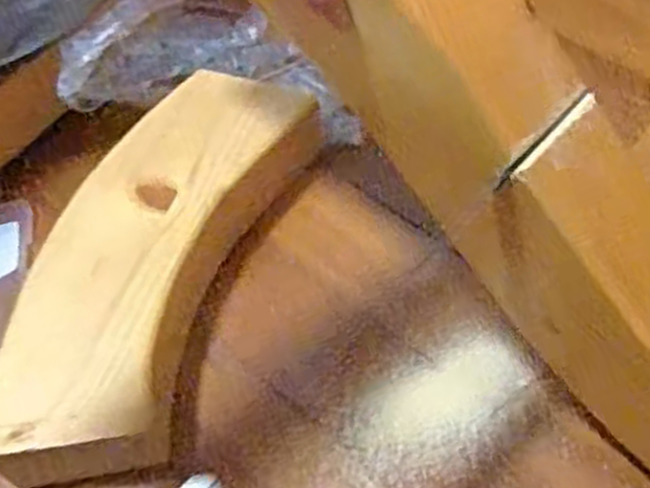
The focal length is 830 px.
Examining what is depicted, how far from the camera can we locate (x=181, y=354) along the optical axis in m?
0.631

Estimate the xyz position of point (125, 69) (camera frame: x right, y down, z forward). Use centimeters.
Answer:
(-15.8, -13.9, 68.0)

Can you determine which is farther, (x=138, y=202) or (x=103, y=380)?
(x=138, y=202)

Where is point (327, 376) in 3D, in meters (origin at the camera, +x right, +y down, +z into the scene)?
(0.002, 0.098, 0.618)

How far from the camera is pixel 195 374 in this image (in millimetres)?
622

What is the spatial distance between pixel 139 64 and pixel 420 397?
0.345 meters

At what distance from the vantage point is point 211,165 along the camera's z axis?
2.121 feet

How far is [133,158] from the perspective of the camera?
0.656 meters

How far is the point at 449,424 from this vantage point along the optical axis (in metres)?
0.586

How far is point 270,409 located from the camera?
604mm

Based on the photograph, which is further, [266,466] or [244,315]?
[244,315]

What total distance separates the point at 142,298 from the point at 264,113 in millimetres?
175

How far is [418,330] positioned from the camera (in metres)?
0.631

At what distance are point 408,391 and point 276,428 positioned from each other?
0.324 ft

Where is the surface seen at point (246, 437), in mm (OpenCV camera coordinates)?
(-55, 137, 594)

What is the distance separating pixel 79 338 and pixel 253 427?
0.135 meters

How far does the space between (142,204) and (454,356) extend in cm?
25.9

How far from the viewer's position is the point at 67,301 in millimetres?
590

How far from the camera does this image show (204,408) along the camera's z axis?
60.8cm

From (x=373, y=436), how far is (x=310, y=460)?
1.85 inches
